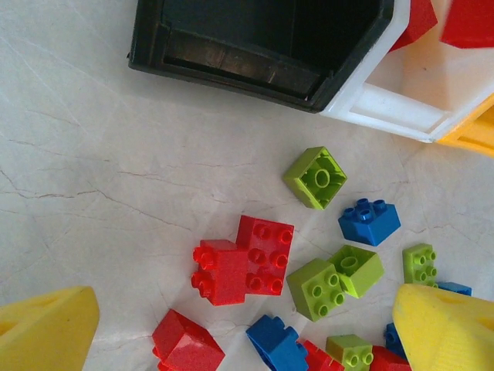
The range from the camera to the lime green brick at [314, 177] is 20.8 cm.
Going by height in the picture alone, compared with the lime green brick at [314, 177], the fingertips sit lower.
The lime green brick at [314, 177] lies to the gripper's right.
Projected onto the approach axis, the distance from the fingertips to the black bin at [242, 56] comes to 10.5 cm.
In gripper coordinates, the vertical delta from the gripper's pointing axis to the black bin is 6.4 cm up.
